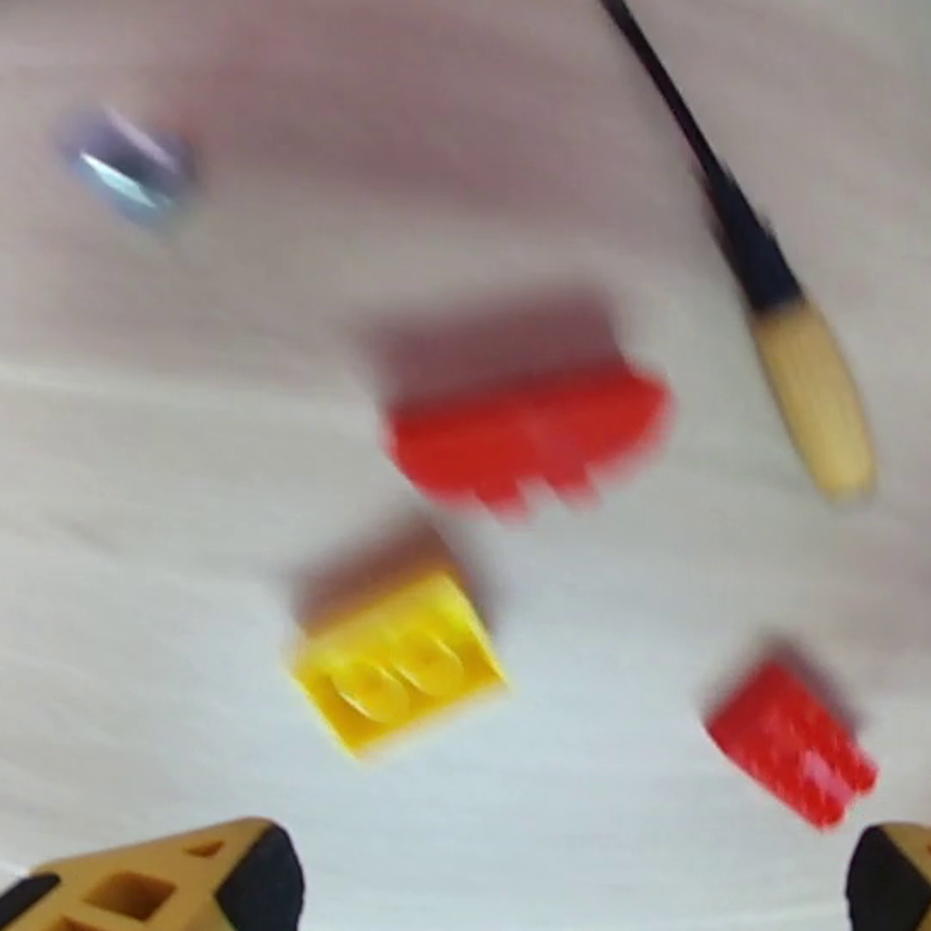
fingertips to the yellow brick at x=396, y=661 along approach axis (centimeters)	7.7
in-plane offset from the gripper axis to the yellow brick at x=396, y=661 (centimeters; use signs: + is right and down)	[-4.4, 2.5]
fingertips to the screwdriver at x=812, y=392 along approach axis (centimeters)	11.7
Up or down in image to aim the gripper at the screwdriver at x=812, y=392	up
